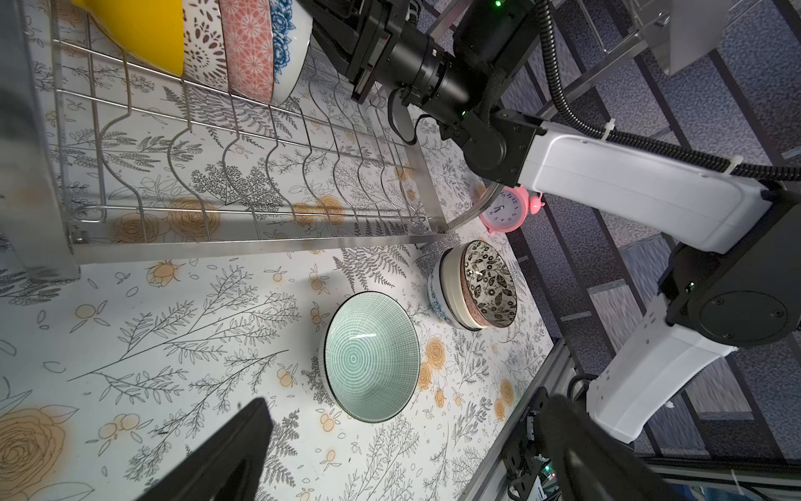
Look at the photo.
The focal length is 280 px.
Which side of the frame must the pink bowl seen at (254,75) be shifted toward so it is in line with the gripper? Answer: right
Could you work out how the rack seen at (335,185) must move to reach the pink bowl seen at (254,75), in terms of the camera's left/right, up/down and forward/back? Answer: 0.040 metres to the left, 0.063 metres up, 0.134 metres back
If the robot picked up the yellow bowl seen at (143,25), would it need to carry it left or right to reach the rack seen at (335,185)? Answer: right
